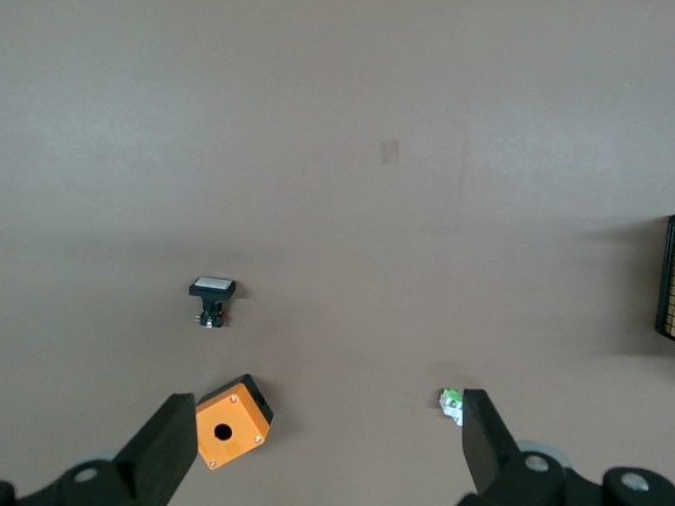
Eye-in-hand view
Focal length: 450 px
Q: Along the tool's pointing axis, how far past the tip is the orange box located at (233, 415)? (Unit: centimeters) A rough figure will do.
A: Only counting the approach direction, the orange box located at (233, 415) is forward of the fingertip plane by 36 cm.
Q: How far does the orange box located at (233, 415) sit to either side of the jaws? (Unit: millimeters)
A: The arm's lateral step to align the jaws with the orange box located at (233, 415) is 142 mm to the left.
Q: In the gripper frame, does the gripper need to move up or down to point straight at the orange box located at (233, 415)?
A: For pointing at the orange box located at (233, 415), the required vertical shift in the gripper frame is down.
